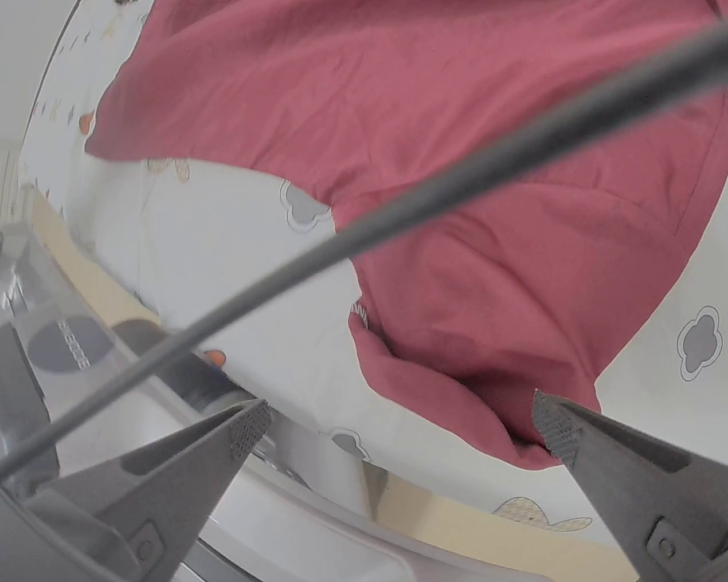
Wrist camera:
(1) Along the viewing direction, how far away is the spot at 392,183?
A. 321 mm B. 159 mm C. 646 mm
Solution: B
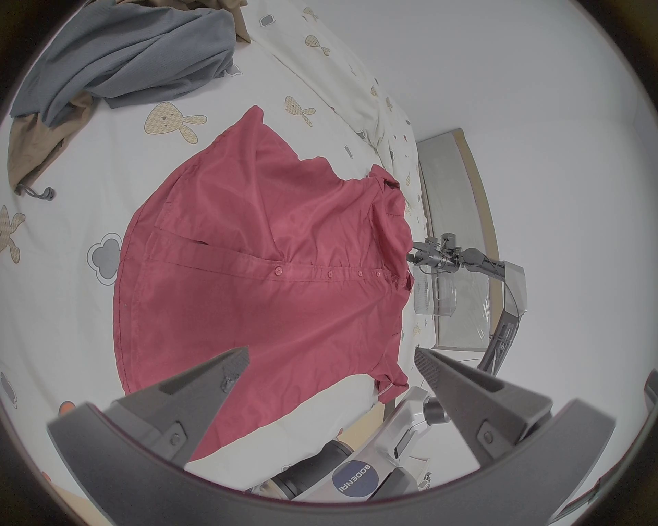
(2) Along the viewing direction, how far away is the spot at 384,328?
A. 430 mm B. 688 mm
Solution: A
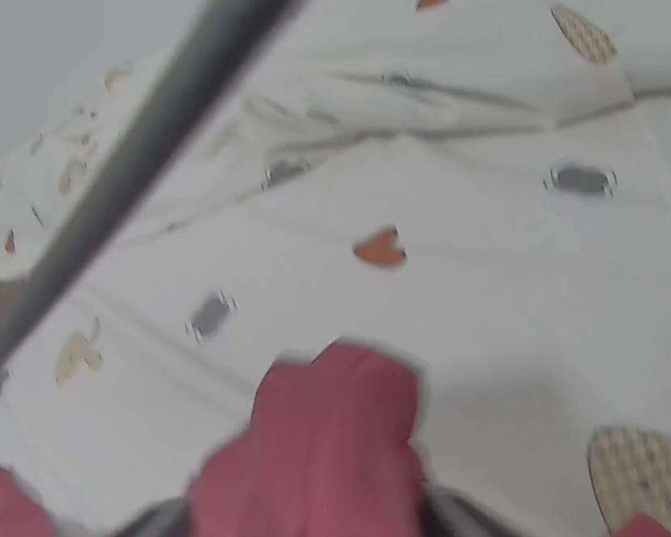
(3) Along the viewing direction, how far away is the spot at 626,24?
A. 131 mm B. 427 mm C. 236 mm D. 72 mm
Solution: C
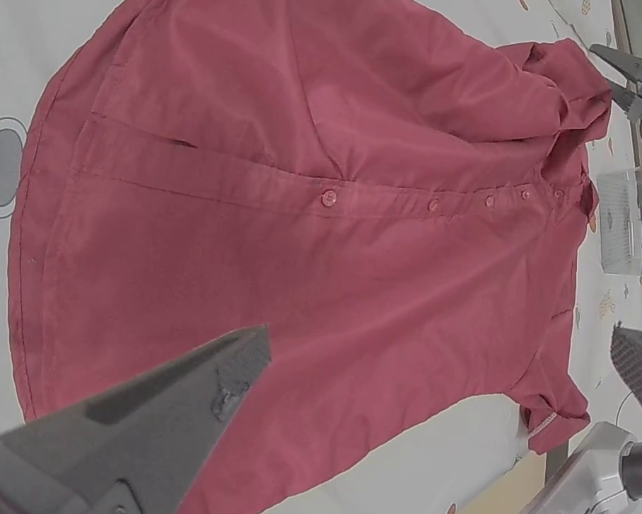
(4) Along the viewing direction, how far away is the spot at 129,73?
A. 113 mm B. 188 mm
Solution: B
